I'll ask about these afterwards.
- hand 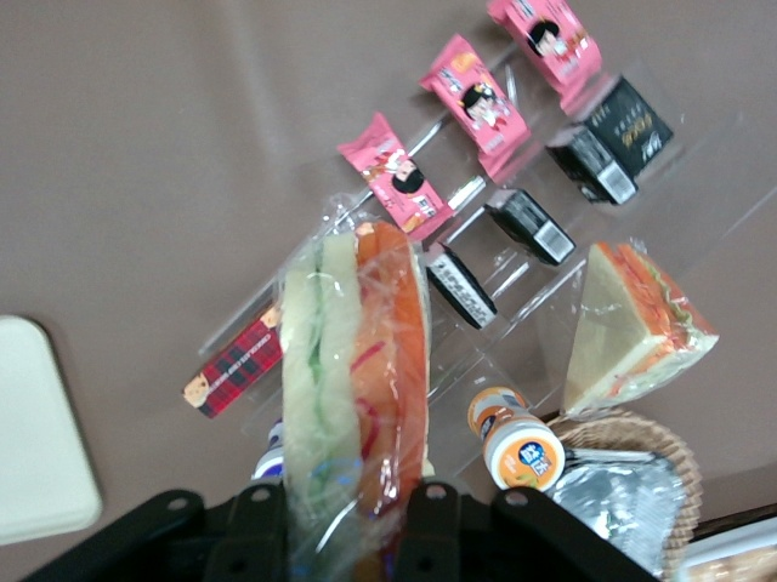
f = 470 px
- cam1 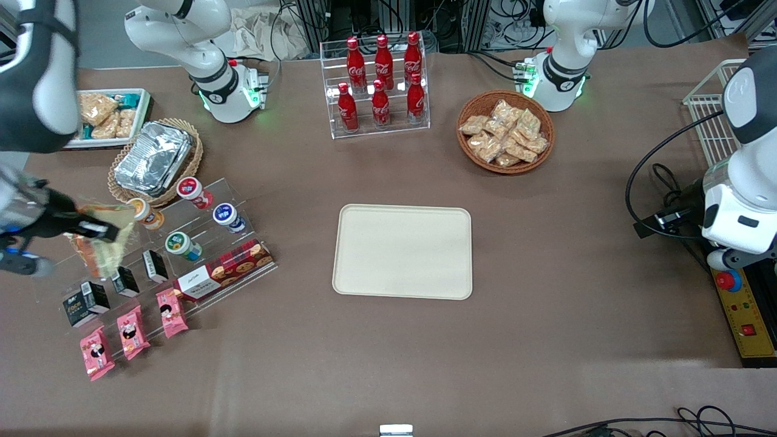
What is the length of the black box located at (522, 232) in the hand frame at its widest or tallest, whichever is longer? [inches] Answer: 3.3 inches
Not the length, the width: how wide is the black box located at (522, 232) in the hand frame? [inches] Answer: 1.4 inches
